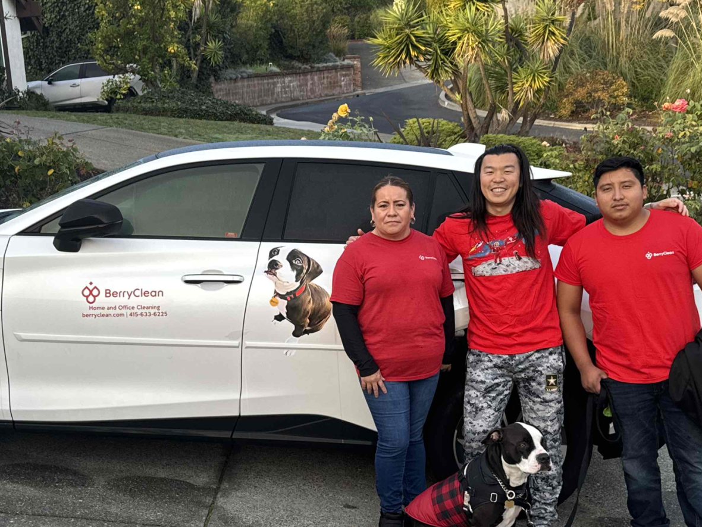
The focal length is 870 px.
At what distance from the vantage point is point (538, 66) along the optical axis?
1342cm

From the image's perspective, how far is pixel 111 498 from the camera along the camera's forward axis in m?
3.87

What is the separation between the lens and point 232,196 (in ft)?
12.8

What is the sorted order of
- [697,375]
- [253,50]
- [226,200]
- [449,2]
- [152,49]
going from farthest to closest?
[253,50] > [152,49] > [449,2] > [226,200] > [697,375]

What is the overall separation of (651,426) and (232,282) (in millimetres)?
1767

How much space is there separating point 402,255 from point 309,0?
35.4 m

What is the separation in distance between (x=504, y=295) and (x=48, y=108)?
19.6 metres

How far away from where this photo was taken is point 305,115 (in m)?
26.9

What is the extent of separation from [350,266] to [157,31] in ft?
57.6

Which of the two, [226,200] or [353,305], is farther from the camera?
[226,200]

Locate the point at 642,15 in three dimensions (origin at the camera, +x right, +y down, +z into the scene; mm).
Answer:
(7258, -6202, 22559)

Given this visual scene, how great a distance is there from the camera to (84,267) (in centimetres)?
377

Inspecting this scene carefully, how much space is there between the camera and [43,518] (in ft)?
11.9

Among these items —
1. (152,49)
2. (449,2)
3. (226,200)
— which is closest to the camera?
(226,200)

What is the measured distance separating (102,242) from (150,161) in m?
0.45

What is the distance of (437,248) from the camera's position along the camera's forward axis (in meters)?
3.42

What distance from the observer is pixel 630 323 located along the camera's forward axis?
335cm

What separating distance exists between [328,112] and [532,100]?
14.2 m

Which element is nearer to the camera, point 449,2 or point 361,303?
point 361,303

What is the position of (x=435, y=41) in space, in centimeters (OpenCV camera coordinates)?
(124, -329, 1310)

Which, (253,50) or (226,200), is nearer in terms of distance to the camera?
(226,200)

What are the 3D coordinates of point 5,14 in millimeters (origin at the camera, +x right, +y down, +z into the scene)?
(-8621, -6214, 21112)

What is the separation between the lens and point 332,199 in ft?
12.8
